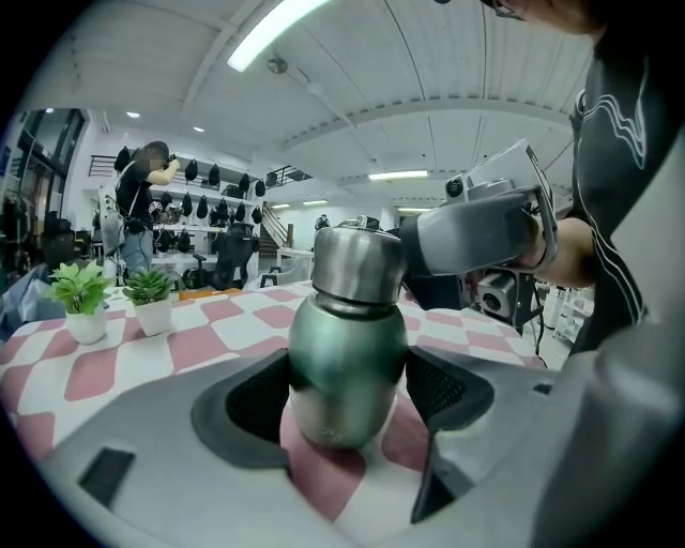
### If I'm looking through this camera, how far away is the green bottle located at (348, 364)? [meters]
0.075 m

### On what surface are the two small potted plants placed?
The two small potted plants are on a table covered with a checkered cloth.

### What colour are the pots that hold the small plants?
The pots are white.

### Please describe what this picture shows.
The picture shows a wide-angle view of a gripper around a green bottle with a metallic top on a checkered table, with potted plants, a person at the right holding a grey device, and another person standing near shelves in the background.

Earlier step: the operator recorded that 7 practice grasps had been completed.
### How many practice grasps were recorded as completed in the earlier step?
7 practice grasps

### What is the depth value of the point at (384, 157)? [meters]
2.881 m

